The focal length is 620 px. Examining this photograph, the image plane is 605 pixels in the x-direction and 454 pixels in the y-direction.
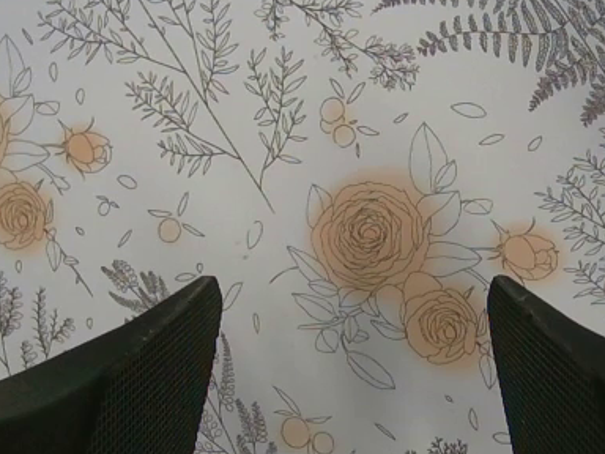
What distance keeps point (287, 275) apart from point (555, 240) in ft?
0.318

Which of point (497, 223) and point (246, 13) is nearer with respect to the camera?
point (497, 223)

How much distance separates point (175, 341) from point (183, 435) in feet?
0.065

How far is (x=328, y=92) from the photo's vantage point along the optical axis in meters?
0.228

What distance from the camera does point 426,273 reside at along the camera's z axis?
22.0cm

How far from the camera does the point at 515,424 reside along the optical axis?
124 mm

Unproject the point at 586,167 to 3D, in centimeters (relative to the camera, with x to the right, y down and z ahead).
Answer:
(9.9, -2.1, 20.8)

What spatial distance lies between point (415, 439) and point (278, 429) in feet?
0.166

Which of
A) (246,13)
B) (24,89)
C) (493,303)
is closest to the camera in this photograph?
(493,303)

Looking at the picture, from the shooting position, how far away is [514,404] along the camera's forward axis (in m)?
0.125

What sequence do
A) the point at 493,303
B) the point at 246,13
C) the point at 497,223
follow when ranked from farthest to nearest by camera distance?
1. the point at 246,13
2. the point at 497,223
3. the point at 493,303

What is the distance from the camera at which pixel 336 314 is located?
0.746ft

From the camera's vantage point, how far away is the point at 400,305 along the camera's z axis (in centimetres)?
22.2

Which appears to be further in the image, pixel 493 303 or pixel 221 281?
pixel 221 281

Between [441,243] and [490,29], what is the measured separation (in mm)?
79

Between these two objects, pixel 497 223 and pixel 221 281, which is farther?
pixel 221 281

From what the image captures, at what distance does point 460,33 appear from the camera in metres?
0.217

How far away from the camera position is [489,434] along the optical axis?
21.5 centimetres

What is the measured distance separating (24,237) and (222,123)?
9.3 centimetres

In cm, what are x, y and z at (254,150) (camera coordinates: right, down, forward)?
(-1.8, -2.9, 23.4)

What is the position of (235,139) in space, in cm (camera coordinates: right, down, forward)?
(-2.5, -3.3, 23.6)

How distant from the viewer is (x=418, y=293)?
221 mm

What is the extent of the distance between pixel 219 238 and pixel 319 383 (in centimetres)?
6.5
